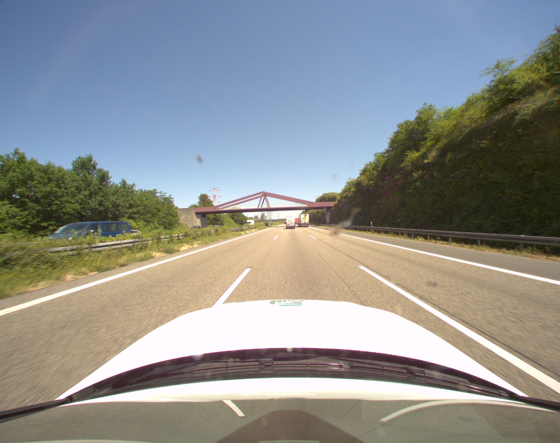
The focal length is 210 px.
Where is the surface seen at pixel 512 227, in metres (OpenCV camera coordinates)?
(12.79, 0.40, 11.73)

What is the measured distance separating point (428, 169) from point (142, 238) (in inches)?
951

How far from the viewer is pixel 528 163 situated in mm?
11567

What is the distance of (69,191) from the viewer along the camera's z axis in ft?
98.1

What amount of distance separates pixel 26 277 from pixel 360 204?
39.5m

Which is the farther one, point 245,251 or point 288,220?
point 288,220

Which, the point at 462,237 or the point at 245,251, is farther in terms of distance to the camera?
the point at 462,237

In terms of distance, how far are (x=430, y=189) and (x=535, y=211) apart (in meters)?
8.16

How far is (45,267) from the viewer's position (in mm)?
6287

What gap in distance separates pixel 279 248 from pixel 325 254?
3.44m

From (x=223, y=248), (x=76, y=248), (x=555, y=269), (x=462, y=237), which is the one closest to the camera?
(x=555, y=269)

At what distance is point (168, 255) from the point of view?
10285 mm

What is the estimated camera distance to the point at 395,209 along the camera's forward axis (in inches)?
1012

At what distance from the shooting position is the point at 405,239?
16.2m

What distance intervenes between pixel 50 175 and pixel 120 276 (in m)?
33.3

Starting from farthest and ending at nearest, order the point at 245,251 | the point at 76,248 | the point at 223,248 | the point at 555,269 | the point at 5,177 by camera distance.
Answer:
the point at 5,177 > the point at 223,248 > the point at 245,251 > the point at 76,248 > the point at 555,269

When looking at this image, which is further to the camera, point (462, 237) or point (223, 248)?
point (462, 237)

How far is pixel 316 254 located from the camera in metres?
9.87

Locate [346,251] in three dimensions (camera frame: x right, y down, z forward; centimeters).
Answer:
(321, 155, 1071)

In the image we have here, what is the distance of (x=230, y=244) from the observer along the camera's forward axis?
14.9 m

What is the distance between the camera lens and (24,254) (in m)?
5.95

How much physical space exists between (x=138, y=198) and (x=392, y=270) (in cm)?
5155

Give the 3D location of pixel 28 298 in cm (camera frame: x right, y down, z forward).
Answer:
(-540, 163, 444)
